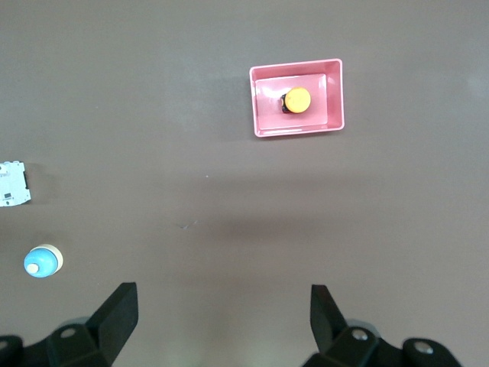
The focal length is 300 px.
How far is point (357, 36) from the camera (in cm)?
51.3
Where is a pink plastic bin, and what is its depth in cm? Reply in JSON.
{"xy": [322, 76], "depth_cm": 52.1}
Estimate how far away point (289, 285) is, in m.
0.603
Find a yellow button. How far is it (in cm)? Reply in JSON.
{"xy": [298, 99], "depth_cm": 45.4}
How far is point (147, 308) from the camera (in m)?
0.619
